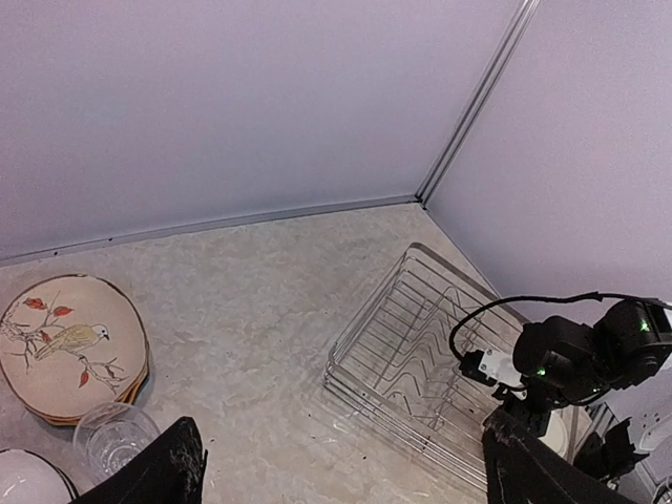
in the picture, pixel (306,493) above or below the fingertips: below
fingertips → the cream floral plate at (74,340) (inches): 16.8
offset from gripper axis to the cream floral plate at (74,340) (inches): 12.7 left; 6.7 down
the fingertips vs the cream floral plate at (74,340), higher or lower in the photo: lower
